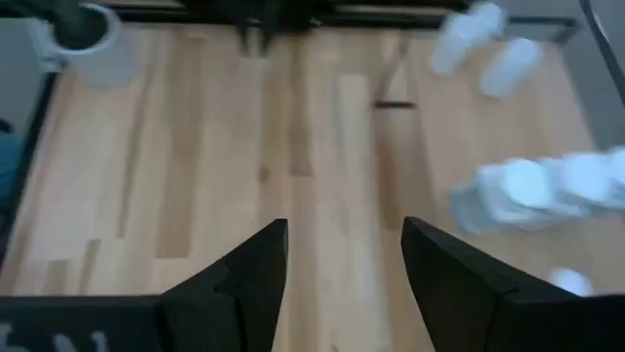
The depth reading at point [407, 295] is four hundred twenty-three millimetres.
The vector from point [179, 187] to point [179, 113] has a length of one hundred twenty-three millimetres.
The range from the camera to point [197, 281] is sixty-four millimetres.
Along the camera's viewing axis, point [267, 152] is four hundred eighty-two millimetres out.
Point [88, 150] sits four hundred sixty-three millimetres from the camera.
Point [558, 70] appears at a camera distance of five hundred eighty-one millimetres.
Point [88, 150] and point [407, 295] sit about five hundred three millimetres from each other.
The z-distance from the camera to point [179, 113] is four hundred ninety-five millimetres.
